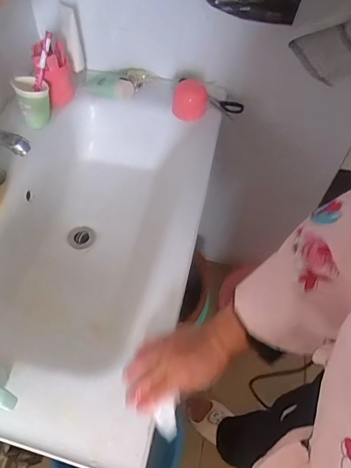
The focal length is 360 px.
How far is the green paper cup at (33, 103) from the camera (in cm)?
77.9
